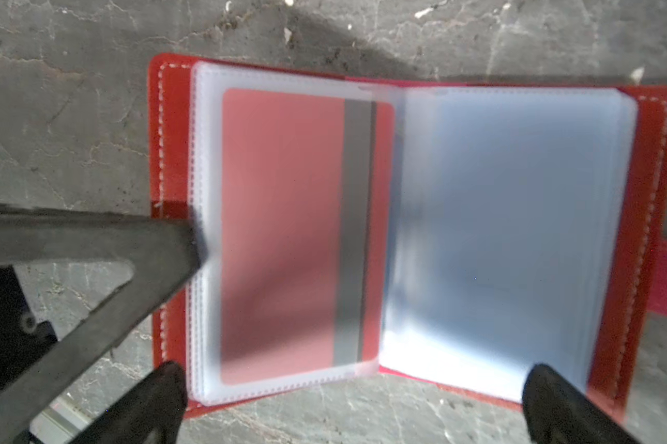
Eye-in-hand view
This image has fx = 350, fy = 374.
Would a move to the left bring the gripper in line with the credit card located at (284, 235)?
yes

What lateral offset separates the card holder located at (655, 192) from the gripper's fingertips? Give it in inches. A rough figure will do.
Approximately 3in right.

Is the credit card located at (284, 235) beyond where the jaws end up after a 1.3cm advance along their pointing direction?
yes

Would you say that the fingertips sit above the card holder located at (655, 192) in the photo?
No.

